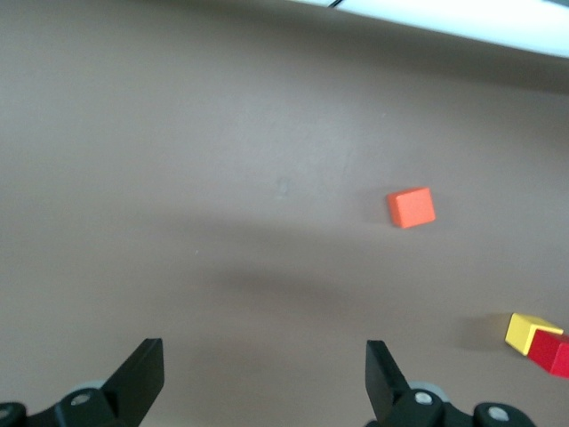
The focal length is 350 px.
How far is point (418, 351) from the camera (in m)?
0.571
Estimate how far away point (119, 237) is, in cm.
55.8
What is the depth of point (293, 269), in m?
0.560
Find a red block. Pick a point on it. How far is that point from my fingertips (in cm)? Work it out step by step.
Where the fingertips would meet: pixel (265, 347), depth ≈ 16.4 cm
Red block: pixel (549, 347), depth ≈ 48.5 cm
Ahead = object depth − fingertip depth = 48.5 − 16.4 = 32.1 cm
Right of the fingertips ≈ 38.3 cm
Down from the fingertips ≈ 12.2 cm
Total distance = √(ahead² + right² + down²) = √(32.1² + 38.3² + 12.2²) = 51.4 cm
